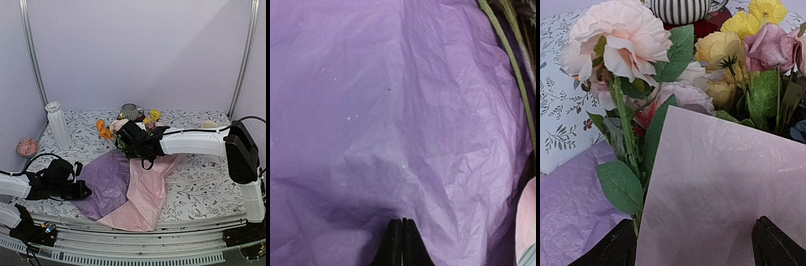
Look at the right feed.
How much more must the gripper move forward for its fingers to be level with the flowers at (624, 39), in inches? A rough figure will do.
2
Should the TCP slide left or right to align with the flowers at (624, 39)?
left
